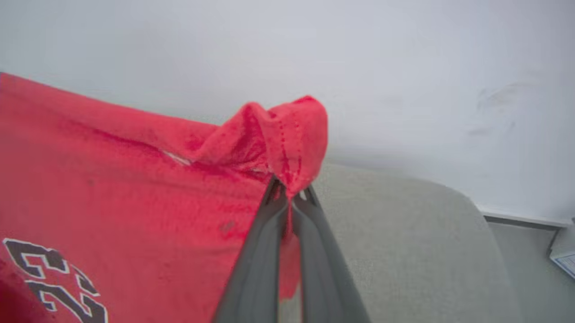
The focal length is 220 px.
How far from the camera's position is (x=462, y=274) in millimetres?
274

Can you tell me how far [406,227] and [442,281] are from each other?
7.5cm

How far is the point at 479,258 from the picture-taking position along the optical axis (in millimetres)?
289

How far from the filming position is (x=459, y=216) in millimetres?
325

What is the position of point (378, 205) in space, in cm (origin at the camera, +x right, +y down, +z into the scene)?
(13.8, 6.9, 32.5)

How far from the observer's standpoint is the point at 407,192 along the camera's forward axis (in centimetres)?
34.3

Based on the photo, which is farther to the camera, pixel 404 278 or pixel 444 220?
pixel 444 220

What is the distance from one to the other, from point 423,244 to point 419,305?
0.076 m

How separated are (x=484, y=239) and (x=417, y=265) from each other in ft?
0.408

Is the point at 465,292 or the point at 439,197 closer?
the point at 465,292

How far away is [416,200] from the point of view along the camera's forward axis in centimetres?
33.5

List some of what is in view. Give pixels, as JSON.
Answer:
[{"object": "red fabric", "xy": [134, 179]}]

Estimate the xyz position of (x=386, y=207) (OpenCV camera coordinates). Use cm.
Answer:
(14.8, 7.3, 32.3)

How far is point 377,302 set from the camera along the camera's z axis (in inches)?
9.90

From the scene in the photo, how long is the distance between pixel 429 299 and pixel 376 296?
0.216 ft

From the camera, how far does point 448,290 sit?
262 millimetres

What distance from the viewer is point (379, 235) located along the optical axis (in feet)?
0.978
